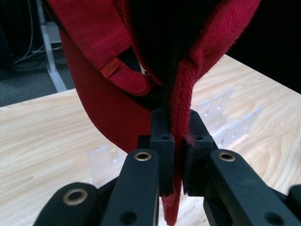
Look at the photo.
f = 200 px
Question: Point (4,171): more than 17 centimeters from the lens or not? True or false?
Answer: True

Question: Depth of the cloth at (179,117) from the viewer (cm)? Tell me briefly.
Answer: Maybe 8.2 centimeters.

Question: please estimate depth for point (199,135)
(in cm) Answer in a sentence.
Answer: The camera is 8.3 centimeters from point (199,135).

